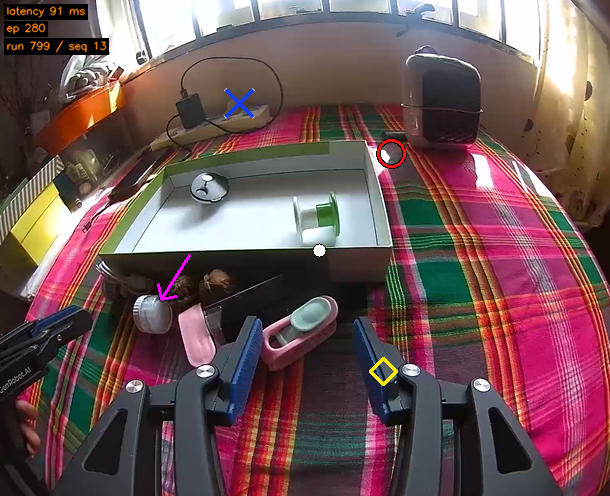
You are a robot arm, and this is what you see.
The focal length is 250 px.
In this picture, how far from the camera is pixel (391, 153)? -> 28.4 cm
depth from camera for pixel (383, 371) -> 7.4 cm
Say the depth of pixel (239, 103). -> 43.6 cm
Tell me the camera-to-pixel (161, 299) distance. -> 14.8 cm
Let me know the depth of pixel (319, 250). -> 13.9 cm
